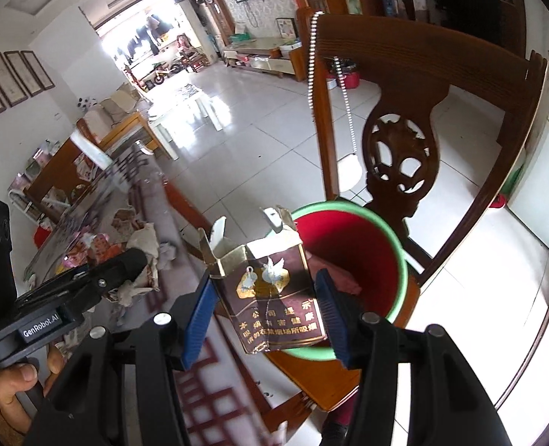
- deeper of the spot at (136, 105) and the spot at (163, 62): the spot at (163, 62)
- deeper of the spot at (397, 87) and the spot at (117, 176): the spot at (117, 176)
- deeper of the spot at (339, 42) and the spot at (296, 123): the spot at (296, 123)
- the spot at (426, 124) z-depth: 278 mm
